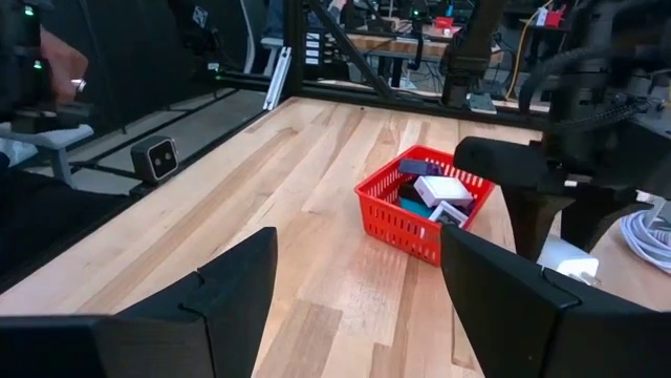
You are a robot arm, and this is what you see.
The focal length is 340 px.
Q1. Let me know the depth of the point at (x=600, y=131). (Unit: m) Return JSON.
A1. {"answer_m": 0.233}

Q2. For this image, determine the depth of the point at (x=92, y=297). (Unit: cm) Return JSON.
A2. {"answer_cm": 28.2}

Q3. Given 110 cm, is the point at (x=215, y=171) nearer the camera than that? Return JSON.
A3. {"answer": true}

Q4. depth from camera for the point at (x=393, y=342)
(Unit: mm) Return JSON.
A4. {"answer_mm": 261}

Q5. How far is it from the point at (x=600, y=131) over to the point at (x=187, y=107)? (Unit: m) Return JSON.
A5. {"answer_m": 3.193}

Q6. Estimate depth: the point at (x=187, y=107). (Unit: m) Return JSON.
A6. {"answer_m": 2.991}

